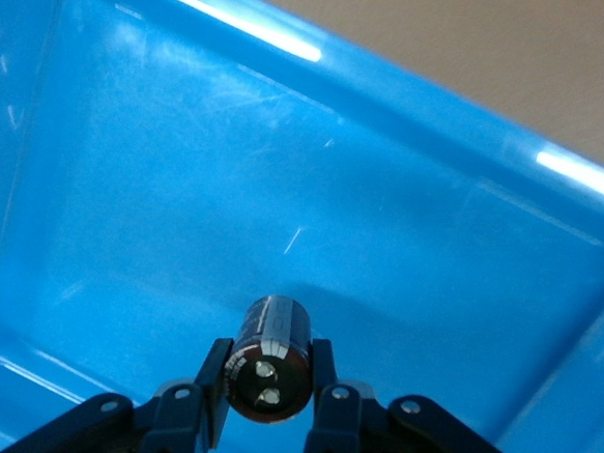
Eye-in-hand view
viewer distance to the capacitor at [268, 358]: 13.4 centimetres.
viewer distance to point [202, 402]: 11.3 centimetres.
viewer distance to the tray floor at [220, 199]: 19.5 centimetres.
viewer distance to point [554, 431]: 19.0 centimetres.
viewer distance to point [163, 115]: 18.7 centimetres.
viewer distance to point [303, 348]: 14.0 centimetres.
